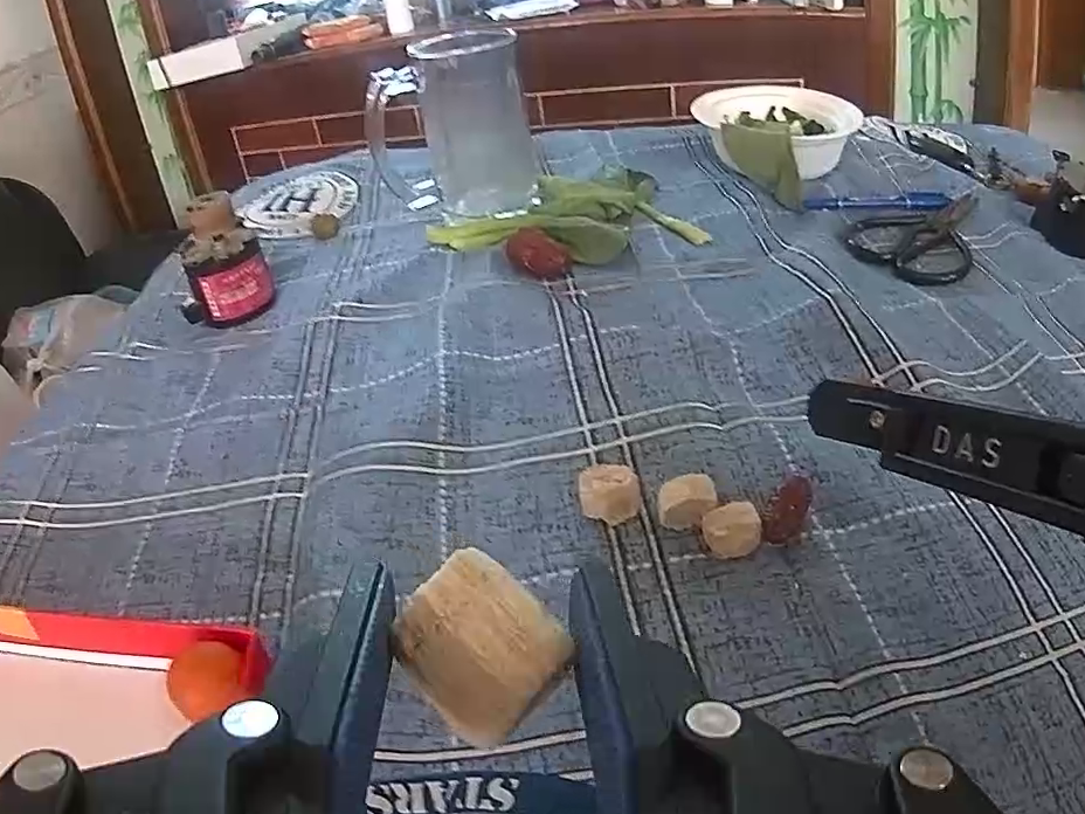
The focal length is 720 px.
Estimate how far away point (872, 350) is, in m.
0.335
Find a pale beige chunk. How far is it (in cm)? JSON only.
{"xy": [482, 640], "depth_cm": 10.6}
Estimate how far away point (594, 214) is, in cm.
51.2
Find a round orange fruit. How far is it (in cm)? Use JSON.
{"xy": [204, 677], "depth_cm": 21.9}
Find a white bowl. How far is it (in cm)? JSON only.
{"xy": [828, 109], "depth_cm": 55.4}
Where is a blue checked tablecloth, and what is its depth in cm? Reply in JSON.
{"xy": [723, 332], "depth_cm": 38.1}
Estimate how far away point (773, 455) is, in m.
0.300
